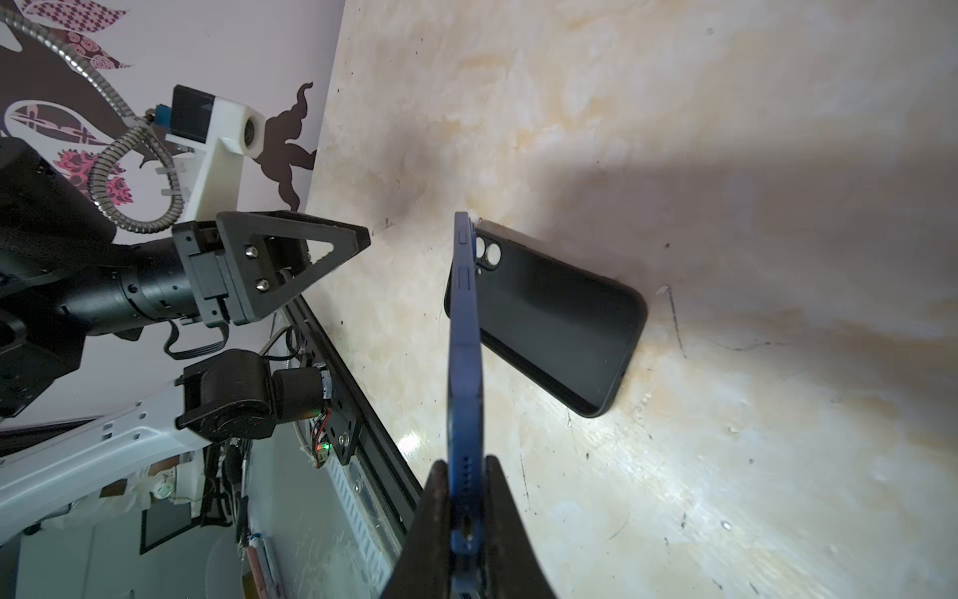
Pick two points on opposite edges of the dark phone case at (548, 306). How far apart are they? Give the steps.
Actual size ~ 7.4 cm
Opposite edges: (521, 371), (566, 264)
Size in the image = sqrt((566 - 521)**2 + (371 - 264)**2) = 116 px
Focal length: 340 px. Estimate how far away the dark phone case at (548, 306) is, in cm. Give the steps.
Distance from the camera = focal length * actual size / size in the image = 340 * 7.4 / 116 = 21.7 cm
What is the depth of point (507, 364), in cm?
24.4
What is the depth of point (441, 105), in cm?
32.0
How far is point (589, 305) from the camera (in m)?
0.196
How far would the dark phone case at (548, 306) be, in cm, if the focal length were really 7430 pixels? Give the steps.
Distance from the camera = focal length * actual size / size in the image = 7430 * 7.4 / 116 = 474.0 cm
